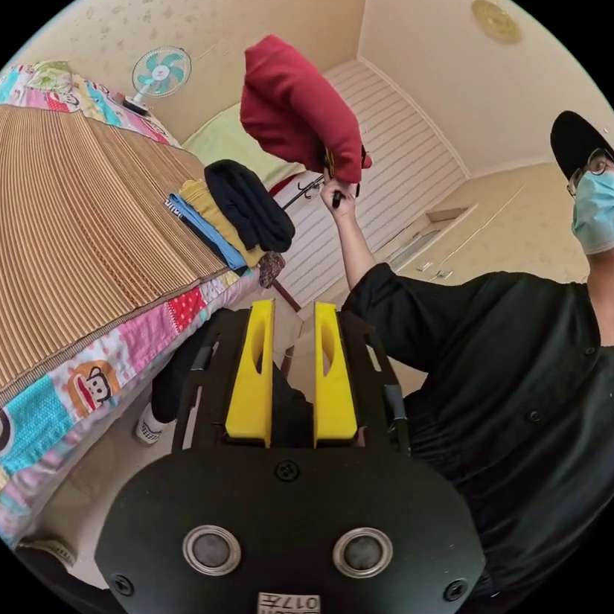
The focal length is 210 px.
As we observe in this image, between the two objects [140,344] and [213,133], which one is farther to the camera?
[213,133]

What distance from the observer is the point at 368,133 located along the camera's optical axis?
2.20 metres

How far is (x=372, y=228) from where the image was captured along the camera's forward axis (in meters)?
2.70

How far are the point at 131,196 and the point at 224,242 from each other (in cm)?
31.3

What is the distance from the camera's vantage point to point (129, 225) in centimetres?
33.3

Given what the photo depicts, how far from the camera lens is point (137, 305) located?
0.889 ft

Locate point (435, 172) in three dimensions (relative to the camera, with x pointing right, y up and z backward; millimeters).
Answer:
(1920, 1988, -2409)

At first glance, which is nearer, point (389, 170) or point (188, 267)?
point (188, 267)

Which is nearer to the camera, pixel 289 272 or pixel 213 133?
pixel 213 133

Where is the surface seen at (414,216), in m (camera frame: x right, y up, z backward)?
(1.552, 1.291, -2.649)

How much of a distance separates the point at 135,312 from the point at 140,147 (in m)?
0.87

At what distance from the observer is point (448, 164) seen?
2354mm

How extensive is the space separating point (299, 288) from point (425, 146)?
9.489 feet

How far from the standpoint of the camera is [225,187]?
0.54 metres

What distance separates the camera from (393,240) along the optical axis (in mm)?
2736

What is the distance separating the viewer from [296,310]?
320.5cm

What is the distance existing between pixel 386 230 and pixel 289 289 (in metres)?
1.61
